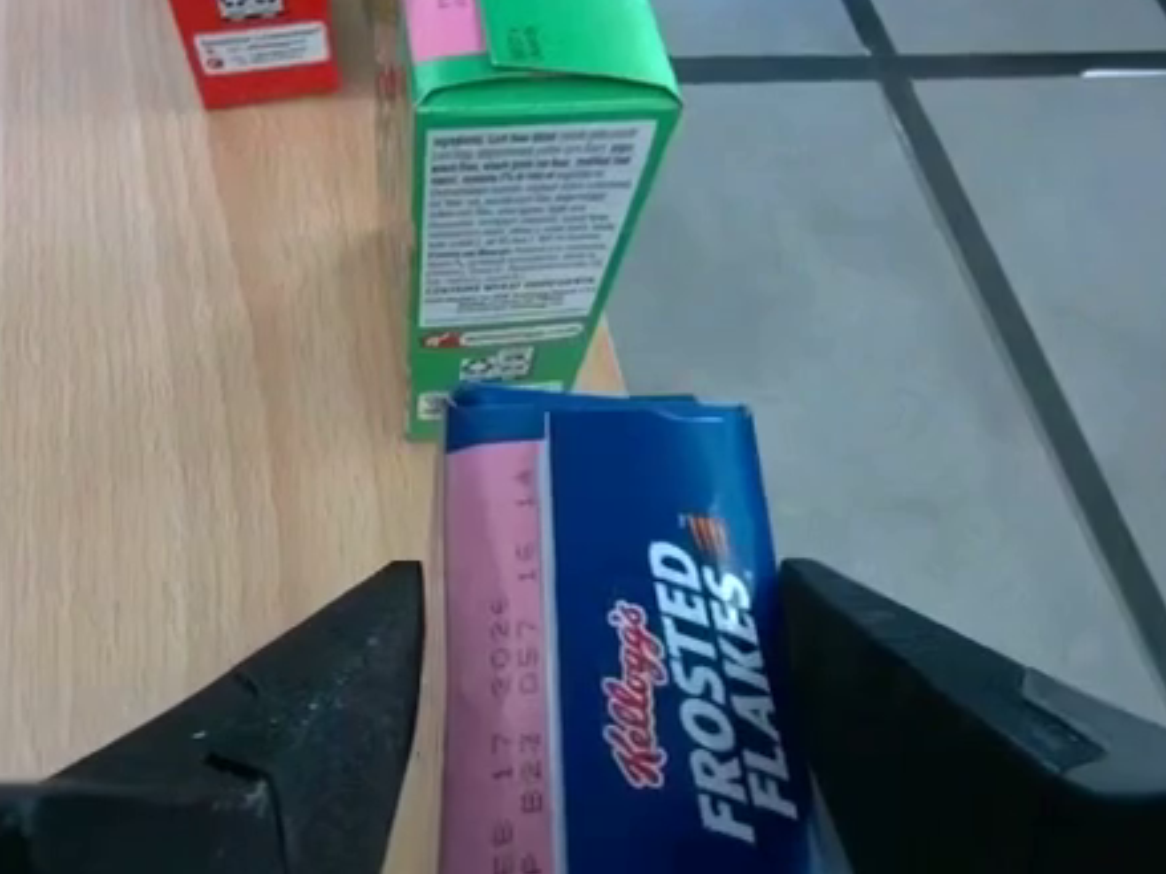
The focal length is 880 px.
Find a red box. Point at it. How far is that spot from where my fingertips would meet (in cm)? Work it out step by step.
Where the fingertips would meet: at (630, 600), depth ≈ 10.9 cm
Red box: at (229, 30), depth ≈ 24.5 cm
Forward = object depth − fingertip depth = 24.5 − 10.9 = 13.6 cm
Right of the fingertips ≈ -10.0 cm
Down from the fingertips ≈ -13.7 cm
Total distance = √(forward² + right² + down²) = √(13.6² + (-10.0)² + (-13.7)²) = 21.7 cm
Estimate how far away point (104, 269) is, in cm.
24.2
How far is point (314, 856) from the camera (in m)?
0.07
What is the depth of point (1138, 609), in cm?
138.0
